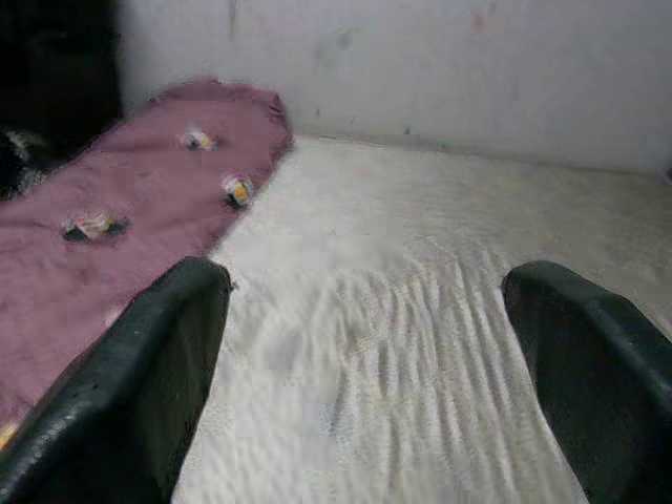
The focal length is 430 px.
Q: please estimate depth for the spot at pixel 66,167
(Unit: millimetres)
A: 1032 mm
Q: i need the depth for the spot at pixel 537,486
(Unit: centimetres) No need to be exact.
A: 47 cm
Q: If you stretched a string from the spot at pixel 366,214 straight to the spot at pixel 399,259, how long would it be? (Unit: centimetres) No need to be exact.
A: 19 cm
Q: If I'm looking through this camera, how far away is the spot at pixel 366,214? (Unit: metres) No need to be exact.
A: 1.00 m
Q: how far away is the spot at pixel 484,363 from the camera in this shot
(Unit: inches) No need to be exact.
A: 25 in
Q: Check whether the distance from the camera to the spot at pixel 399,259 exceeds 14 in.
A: Yep
